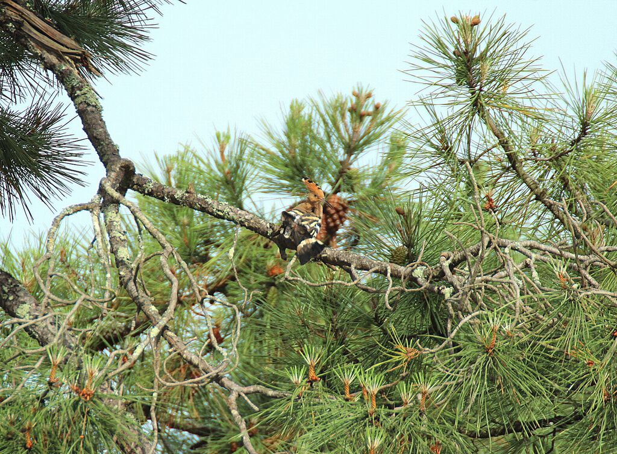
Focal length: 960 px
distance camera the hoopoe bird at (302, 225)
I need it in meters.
2.00

